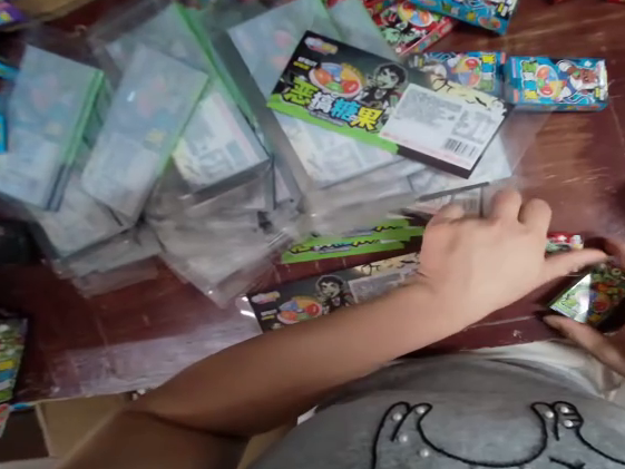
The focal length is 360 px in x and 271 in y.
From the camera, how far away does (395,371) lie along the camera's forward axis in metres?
0.299

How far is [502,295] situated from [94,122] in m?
0.428

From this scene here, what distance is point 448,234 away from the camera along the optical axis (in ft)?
0.752

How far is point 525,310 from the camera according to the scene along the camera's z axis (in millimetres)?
269

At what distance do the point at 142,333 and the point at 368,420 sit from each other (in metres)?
0.328

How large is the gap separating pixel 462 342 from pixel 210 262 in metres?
0.264

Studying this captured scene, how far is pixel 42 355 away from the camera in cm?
50.7

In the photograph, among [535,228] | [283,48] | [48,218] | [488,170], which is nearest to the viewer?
[535,228]

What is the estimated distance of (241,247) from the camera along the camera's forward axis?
38.7 cm

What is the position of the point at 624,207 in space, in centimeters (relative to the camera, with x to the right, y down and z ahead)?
(25.4, -3.7, 24.1)

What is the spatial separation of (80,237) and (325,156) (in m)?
0.285

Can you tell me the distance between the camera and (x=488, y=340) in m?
0.284

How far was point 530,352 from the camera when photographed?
0.285m

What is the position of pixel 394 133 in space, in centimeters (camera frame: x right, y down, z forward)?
(6.5, -10.6, 29.9)

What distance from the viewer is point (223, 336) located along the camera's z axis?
1.349ft

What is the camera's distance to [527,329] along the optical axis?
26.6cm

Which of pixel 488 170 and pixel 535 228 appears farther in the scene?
pixel 488 170

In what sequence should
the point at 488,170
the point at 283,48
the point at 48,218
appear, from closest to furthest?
the point at 488,170 < the point at 283,48 < the point at 48,218

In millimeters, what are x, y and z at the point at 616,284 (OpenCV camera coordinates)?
(239, 49, 226)

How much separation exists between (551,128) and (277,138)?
0.765 ft

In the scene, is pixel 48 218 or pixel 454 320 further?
pixel 48 218

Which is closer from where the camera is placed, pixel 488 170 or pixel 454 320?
pixel 454 320

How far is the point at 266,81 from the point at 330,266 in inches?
8.15
